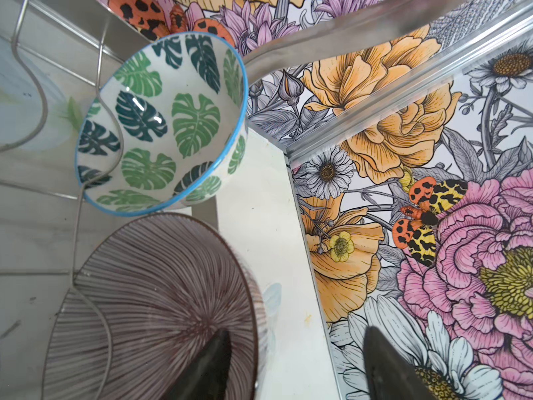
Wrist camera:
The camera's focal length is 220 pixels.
How big is the sideways gap from the hand to the leaf bowl at 177,117, and which way, in inches? A rough figure will do.
=> It's 4 in left.
State the lateral offset of the striped bowl at 149,294 with respect to the gripper tips. (in inches) A rough figure will do.
=> Probably 3 in left.
How far to go forward till I'm level with the leaf bowl at 177,117, in inches? A rough figure will do.
=> The leaf bowl at 177,117: 5 in.
0.9 in forward along the gripper axis — would that still leave it short of the striped bowl at 149,294? Write 1 for yes and 0 for no.
=> 1
